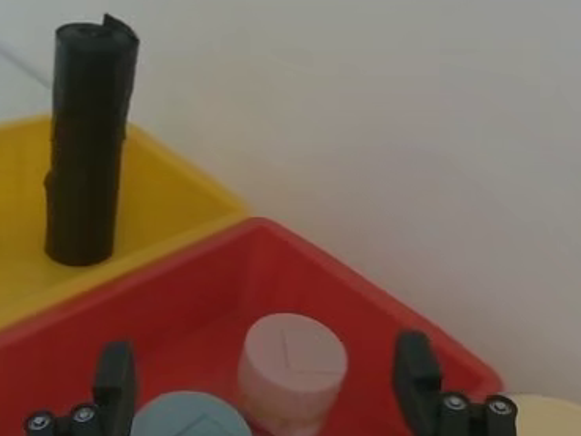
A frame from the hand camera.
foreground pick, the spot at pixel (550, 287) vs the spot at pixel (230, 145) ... The spot at pixel (550, 287).
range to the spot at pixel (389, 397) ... 35.5 cm.
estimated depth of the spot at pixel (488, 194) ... 36.2 cm.
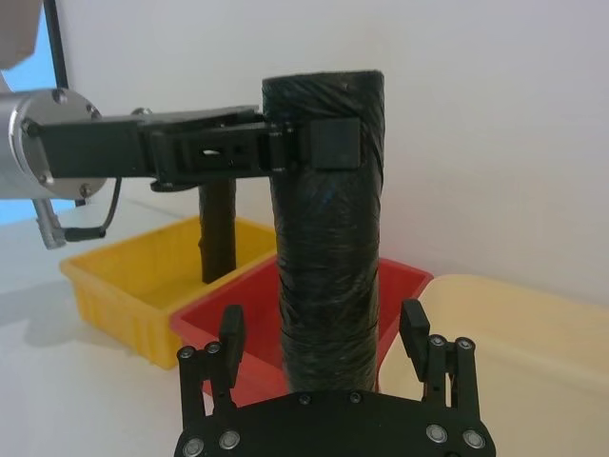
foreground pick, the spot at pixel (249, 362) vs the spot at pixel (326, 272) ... The spot at pixel (326, 272).
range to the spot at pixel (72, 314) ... 42.6 cm.
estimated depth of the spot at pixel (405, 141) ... 45.5 cm.
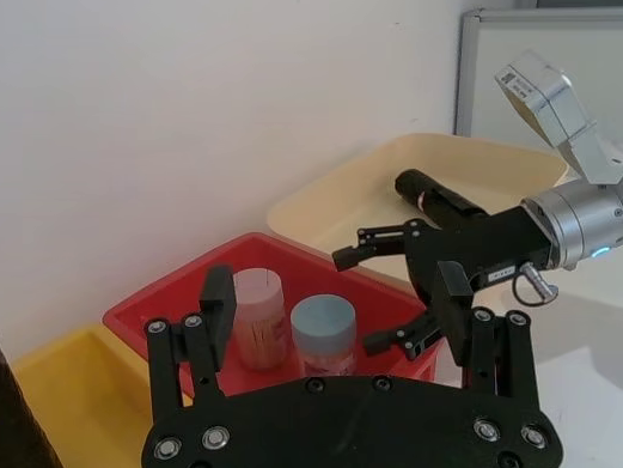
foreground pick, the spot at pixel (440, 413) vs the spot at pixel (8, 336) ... The spot at pixel (440, 413).
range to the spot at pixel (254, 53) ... 51.2 cm.
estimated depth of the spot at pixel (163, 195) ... 47.1 cm.
